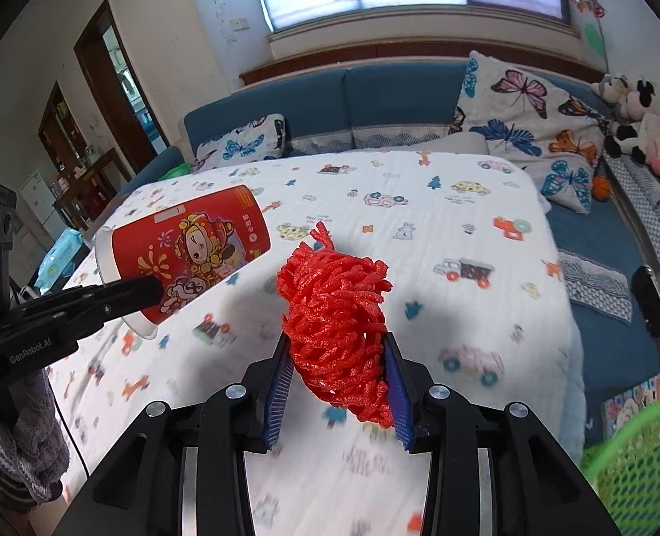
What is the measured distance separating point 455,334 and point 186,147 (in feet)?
6.133

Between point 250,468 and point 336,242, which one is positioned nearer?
point 250,468

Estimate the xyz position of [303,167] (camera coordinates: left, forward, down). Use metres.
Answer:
(0.045, 0.430, -0.167)

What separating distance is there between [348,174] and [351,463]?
35.3 cm

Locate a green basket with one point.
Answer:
(635, 463)

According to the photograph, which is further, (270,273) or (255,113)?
(255,113)

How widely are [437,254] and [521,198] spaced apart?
0.492ft

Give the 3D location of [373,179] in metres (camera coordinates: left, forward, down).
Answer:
(-0.058, 0.358, -0.121)

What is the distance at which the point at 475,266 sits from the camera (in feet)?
0.755

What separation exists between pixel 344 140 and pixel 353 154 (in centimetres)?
80.8

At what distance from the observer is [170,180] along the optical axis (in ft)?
2.005

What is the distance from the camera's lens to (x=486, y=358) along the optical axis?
0.174 m

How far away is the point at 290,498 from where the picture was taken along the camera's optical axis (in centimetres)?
14.0

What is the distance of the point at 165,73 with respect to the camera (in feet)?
4.002

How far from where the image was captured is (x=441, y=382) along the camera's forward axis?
6.85 inches

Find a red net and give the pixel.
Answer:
(334, 321)

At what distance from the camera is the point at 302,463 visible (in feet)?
0.519

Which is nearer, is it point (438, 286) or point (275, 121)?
point (438, 286)

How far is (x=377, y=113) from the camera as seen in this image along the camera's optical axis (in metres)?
0.985
